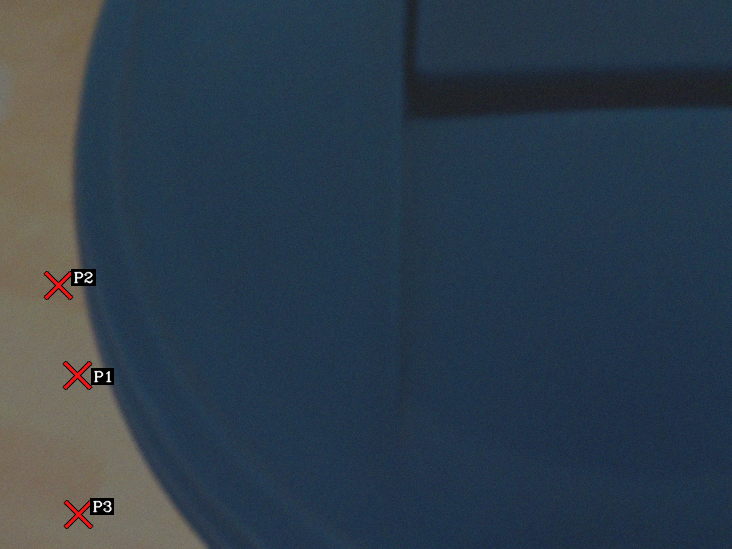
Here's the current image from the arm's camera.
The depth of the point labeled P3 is 40 cm.
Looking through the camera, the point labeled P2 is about 42 cm away.
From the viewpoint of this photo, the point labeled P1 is 42 cm away.
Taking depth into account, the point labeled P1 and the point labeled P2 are 5 cm apart.
